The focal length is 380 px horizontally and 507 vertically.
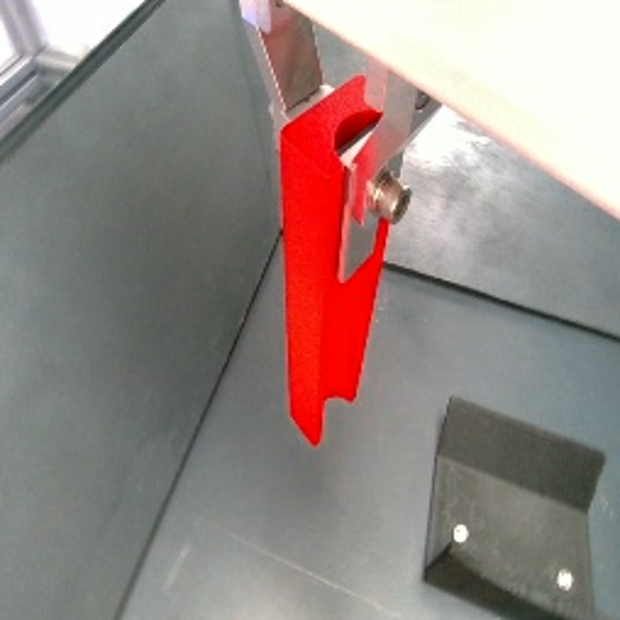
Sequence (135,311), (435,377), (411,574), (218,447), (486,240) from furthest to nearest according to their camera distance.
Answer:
(486,240) > (435,377) > (218,447) > (135,311) > (411,574)

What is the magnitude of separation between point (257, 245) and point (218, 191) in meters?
0.060

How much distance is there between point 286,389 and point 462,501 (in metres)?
0.169

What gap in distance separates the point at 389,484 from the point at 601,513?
0.565ft

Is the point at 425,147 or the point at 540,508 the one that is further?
the point at 425,147

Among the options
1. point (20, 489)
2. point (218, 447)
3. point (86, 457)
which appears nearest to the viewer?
point (20, 489)

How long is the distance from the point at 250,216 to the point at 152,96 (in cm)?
12.8

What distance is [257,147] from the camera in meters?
0.442

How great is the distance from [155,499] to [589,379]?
1.332 ft

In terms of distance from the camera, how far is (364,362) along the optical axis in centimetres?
38.1

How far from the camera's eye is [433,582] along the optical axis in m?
0.285

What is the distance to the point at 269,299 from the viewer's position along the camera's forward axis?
0.416 meters

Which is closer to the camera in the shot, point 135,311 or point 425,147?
point 135,311

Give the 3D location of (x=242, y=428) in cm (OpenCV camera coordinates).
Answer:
(-6.1, 8.1, 34.9)

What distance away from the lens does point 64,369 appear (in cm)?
27.2

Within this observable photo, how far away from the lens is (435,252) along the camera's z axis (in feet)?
1.357

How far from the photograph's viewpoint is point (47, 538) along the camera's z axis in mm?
251

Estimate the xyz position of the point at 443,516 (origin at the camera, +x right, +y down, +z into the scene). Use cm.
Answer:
(10.7, 12.5, 30.8)

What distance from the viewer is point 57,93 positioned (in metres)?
0.307

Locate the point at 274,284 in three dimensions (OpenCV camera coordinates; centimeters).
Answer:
(-3.9, -2.1, 42.6)

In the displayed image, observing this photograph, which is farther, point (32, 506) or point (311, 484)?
point (311, 484)

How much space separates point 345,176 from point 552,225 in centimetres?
34.2

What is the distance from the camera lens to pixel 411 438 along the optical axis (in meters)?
0.344
